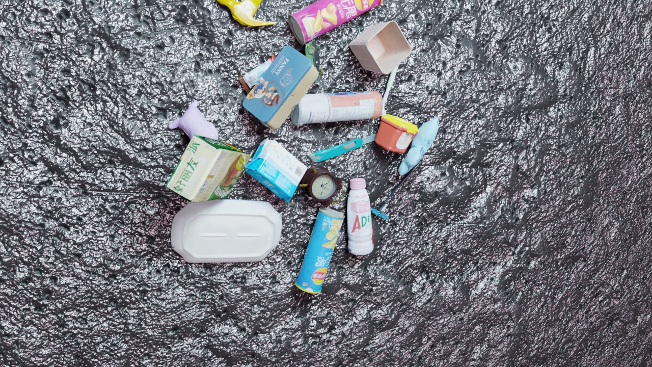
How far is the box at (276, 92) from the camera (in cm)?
102.5
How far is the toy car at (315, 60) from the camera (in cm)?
106.7
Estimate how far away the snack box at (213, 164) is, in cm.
95.4
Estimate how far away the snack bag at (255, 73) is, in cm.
103.8
